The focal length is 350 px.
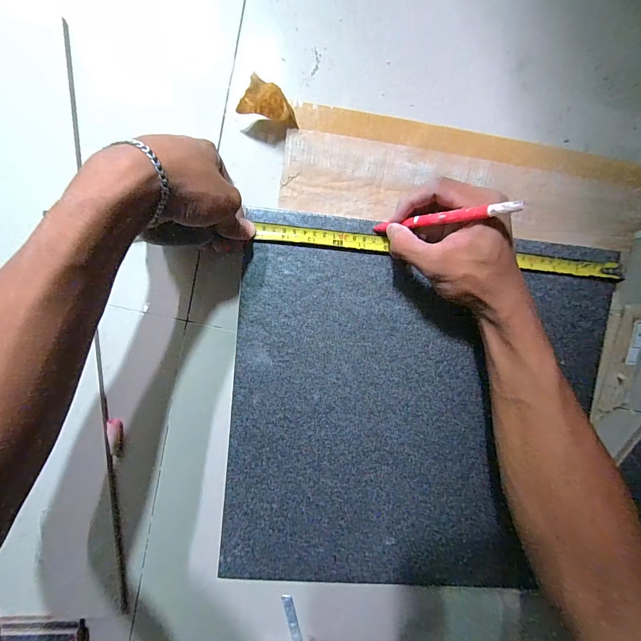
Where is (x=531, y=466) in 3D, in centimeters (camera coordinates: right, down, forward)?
(18.2, 12.5, 29.8)

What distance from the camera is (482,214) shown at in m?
0.27

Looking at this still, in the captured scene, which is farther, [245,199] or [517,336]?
[245,199]

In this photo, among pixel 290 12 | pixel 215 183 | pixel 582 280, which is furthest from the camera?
pixel 582 280

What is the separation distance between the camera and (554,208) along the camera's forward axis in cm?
36.5

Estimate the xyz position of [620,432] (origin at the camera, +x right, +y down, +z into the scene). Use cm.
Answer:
(34.7, 12.9, 40.0)

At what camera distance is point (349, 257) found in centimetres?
35.0

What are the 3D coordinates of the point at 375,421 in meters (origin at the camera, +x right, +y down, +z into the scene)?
(0.059, 0.109, 0.371)

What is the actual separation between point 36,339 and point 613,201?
517mm

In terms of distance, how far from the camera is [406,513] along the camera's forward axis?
0.38 metres

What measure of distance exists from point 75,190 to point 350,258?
228 millimetres

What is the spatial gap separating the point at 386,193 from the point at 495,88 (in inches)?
6.08

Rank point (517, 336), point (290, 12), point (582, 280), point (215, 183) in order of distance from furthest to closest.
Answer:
point (582, 280) → point (290, 12) → point (517, 336) → point (215, 183)

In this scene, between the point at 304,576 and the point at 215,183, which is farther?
the point at 304,576

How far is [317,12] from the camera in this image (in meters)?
0.33

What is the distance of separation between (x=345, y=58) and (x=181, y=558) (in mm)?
556

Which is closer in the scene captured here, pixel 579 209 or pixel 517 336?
pixel 517 336

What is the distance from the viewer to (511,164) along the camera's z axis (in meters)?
0.35

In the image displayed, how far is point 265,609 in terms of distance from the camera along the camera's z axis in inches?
15.91

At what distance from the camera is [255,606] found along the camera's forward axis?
0.40 m

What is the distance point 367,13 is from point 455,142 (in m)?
0.15

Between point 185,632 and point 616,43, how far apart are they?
0.79m

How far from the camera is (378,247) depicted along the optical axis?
35.0 cm
